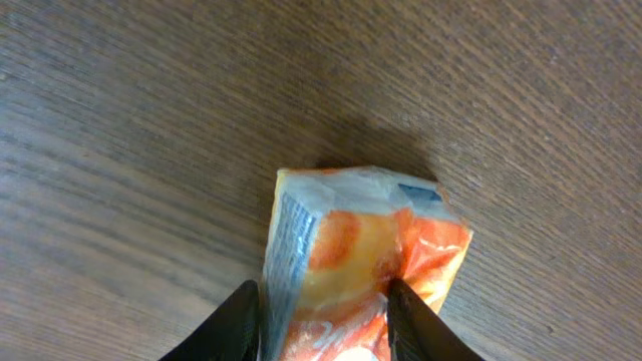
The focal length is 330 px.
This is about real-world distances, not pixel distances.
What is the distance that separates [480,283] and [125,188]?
12.1cm

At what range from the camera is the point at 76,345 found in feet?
0.347

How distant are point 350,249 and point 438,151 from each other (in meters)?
0.046

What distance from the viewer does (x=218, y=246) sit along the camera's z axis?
10.0cm

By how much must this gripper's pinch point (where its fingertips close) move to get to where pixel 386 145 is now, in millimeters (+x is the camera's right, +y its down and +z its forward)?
(20, -45, 2)

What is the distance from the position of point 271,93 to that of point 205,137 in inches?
0.86

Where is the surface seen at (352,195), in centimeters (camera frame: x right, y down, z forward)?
(0.8, 0.4, 7.9)

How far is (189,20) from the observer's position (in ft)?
0.263

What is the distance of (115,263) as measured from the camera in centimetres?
9.8

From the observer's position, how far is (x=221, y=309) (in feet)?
0.246

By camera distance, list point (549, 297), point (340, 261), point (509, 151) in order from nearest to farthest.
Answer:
1. point (340, 261)
2. point (509, 151)
3. point (549, 297)

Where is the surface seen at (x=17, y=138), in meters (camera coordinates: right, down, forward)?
(-0.078, -0.011, 0.084)

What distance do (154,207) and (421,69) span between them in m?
0.086

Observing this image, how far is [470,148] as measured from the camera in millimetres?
100

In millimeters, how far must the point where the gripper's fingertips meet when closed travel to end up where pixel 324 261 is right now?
28

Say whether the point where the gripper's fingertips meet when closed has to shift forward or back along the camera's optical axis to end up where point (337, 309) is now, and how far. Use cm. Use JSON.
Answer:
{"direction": "back", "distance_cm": 1.7}

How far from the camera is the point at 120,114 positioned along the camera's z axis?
8.5 cm

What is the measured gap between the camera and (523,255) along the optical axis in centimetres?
11.5

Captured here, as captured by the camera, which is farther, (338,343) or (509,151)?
(509,151)

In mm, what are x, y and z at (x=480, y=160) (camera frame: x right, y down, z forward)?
(51, -6, 102)

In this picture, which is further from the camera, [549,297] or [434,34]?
[549,297]

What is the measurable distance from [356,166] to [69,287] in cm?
9.5

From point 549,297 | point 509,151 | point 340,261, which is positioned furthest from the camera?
point 549,297

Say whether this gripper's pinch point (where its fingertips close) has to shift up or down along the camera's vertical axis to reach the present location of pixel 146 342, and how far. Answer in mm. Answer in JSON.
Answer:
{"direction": "down", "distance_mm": 20}

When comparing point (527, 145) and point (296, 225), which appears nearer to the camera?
point (296, 225)

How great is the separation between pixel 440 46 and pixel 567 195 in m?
0.069

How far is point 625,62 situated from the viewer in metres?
0.097
